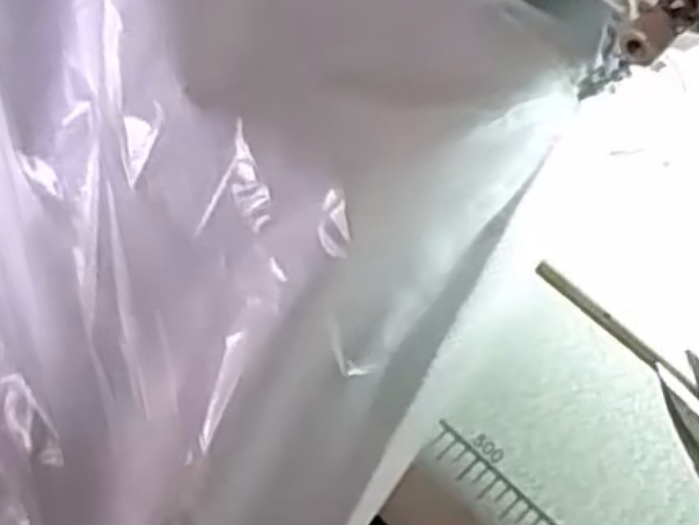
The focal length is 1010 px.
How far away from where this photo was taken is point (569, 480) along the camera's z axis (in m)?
0.365

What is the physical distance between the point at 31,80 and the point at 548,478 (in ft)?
0.804

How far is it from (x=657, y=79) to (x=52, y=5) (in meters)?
0.254

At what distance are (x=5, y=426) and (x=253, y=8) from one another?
7.14 inches

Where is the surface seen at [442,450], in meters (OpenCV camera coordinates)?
(0.034, 0.070, 0.372)

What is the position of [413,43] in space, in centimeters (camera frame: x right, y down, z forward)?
(2.5, -8.8, 41.4)

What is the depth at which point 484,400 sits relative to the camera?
37.9 cm

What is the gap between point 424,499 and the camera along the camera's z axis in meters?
0.365

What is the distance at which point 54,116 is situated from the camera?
1.253 feet

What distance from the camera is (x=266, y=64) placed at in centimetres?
37.9

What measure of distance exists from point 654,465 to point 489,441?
60 millimetres

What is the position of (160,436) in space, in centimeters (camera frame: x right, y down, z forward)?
(-7.0, 6.4, 36.7)

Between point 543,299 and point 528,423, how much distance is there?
51 millimetres

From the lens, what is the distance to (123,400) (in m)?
0.375

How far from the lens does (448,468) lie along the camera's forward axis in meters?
0.369

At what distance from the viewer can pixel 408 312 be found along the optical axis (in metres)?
0.382

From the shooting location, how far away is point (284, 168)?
0.365m

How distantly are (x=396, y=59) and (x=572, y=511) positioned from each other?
186mm
